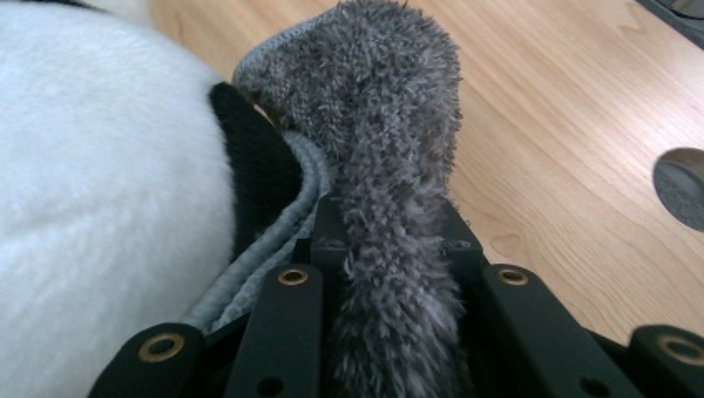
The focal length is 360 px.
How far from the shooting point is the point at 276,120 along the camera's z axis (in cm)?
13.7

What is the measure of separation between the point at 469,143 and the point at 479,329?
0.144 m

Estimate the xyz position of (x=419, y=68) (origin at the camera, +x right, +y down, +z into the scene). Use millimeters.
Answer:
(20, -37, 104)

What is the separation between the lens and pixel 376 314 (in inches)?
2.77

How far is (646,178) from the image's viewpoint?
0.632ft

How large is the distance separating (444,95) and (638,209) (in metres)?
0.153

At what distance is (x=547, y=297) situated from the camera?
66 mm

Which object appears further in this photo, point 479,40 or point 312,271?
point 479,40

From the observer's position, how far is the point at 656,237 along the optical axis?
0.181 meters

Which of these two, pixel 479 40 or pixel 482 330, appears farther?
pixel 479 40

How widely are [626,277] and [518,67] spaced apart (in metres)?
0.129

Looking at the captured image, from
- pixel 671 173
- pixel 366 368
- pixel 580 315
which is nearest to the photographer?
pixel 366 368

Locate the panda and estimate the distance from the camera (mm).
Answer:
[258,174], 120 mm

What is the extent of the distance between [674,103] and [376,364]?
0.250m

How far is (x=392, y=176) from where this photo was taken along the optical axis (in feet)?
0.282

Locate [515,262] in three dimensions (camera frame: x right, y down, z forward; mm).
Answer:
(79, 31, 174)

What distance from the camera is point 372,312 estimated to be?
71mm

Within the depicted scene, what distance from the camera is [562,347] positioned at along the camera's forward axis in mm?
53
